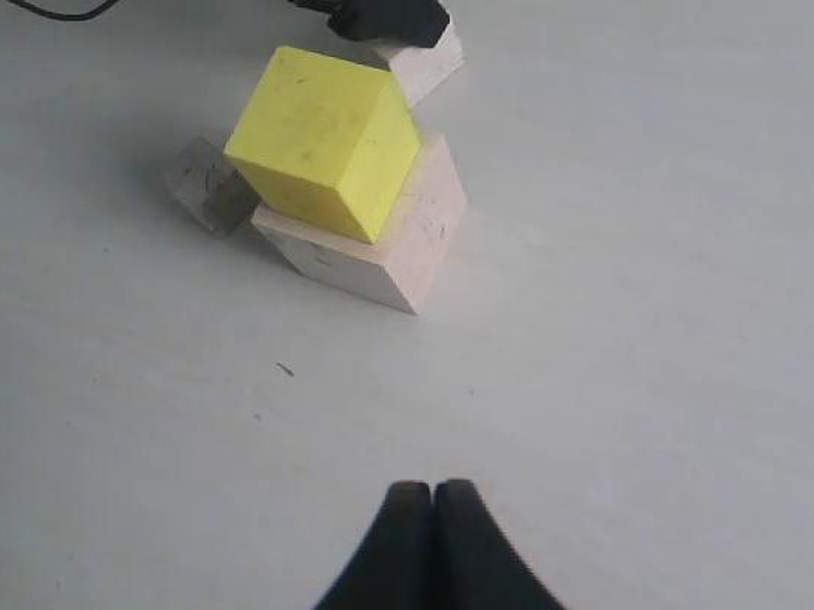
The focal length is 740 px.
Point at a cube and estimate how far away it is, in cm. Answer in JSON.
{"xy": [324, 141], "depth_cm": 32.3}
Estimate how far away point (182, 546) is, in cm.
42.8
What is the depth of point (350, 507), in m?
0.412
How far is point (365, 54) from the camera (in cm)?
47.1
